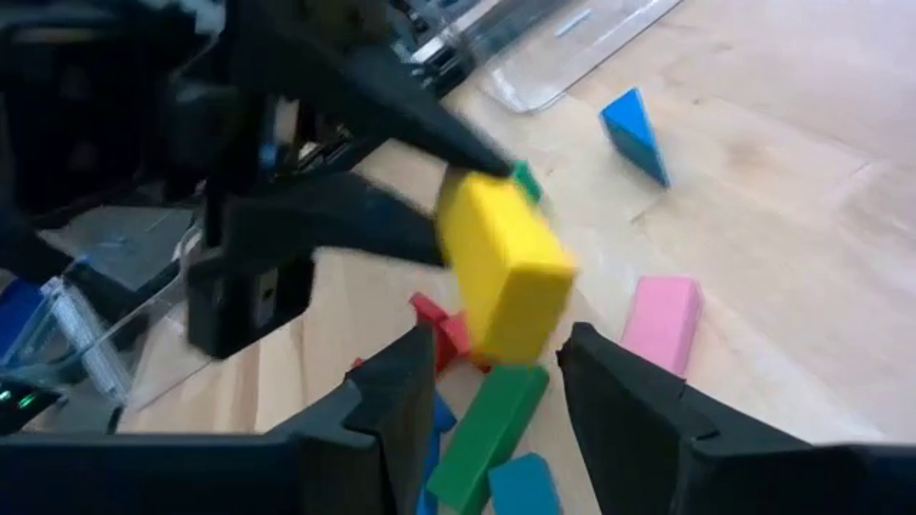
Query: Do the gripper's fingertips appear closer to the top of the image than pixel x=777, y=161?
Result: No
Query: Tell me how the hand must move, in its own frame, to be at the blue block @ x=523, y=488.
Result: Right by 0.6 in, then down by 3.8 in, then forward by 1.8 in
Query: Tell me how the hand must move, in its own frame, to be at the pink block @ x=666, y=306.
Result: Right by 3.1 in, then down by 1.4 in, then forward by 3.4 in
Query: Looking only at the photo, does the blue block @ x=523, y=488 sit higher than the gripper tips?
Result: No
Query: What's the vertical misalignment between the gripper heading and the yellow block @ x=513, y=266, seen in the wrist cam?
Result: Up by 0.9 in
